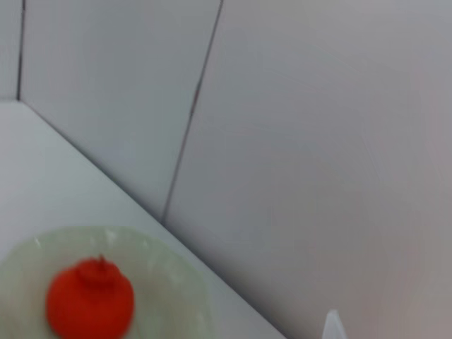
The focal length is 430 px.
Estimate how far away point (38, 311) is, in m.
0.43
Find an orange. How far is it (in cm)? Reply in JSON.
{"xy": [90, 300], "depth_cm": 41.2}
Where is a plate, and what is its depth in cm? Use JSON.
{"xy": [170, 289], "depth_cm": 49.0}
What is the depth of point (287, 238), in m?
0.52
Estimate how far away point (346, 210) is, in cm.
45.9
